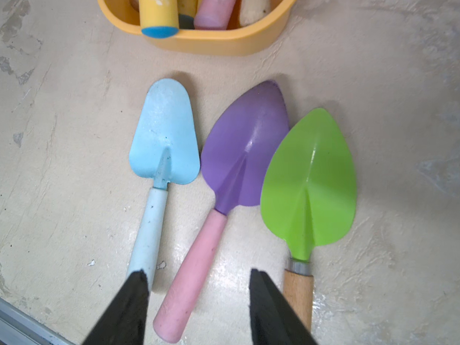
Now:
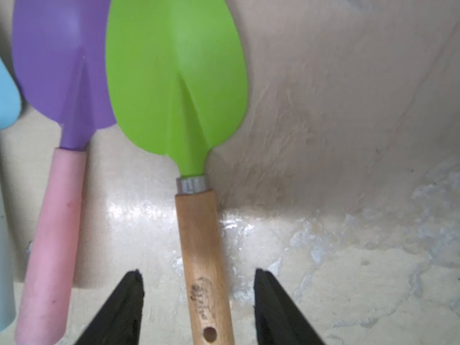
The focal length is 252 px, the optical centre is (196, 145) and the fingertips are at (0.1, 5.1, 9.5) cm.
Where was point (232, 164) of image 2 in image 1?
[328, 262]
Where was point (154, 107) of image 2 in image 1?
[284, 206]
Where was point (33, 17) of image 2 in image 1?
[226, 130]
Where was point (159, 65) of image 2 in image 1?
[296, 182]
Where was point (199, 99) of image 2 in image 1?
[316, 211]
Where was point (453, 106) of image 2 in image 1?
out of view
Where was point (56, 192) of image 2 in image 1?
[207, 238]
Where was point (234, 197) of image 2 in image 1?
[323, 286]
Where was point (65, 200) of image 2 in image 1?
[211, 246]
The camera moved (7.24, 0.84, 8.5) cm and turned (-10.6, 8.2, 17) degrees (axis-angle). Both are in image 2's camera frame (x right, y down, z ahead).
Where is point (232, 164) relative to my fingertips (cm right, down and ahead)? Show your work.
Same point in image 1: (328, 262)
Lens distortion: small
Without the rotation = (328, 262) rotated by (10.6, -8.2, -17) degrees = (298, 171)
Shift in x = 298 - 232 = 66 px
Pixels from centre = 298 - 196 = 102 px
Depth = (focal length · move right - pixels from centre · move ahead) / shift = (252 · 7.24 - 102 · 8.5) / 66 = (1824.48 - 867) / 66 = 957.48 / 66 = 14.5 cm
Right of the camera = (x - centre x) · depth / focal length = (232 - 196) · 14.5 / 252 = 2.1 cm
Down from the camera = (y - centre y) · depth / focal length = (164 - 145) · 14.5 / 252 = 1.1 cm
From the fingertips = (right, down, depth) - fingertips = (2.1, 1.1, 14.5) - (0.1, 5.1, 9.5) = (2.0, -4.0, 5.0) cm
Between the fingers? no
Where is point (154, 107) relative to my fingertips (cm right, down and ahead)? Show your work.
Same point in image 1: (284, 206)
Lens distortion: small
Without the rotation = (284, 206) rotated by (10.6, -8.2, -17) degrees = (251, 136)
Shift in x = 251 - 154 = 97 px
Pixels from centre = 251 - 196 = 55 px
Depth = (focal length · move right - pixels from centre · move ahead) / shift = (252 · 7.24 - 55 · 8.5) / 97 = (1824.48 - 467.5) / 97 = 1356.98 / 97 = 14.0 cm
Right of the camera ≈ -2.3 cm
Down from the camera ≈ -1.9 cm
From the fingertips = (right, down, depth) - fingertips = (-2.3, -1.9, 14.0) - (0.1, 5.1, 9.5) = (-2.4, -7.0, 4.5) cm
Between the fingers? no
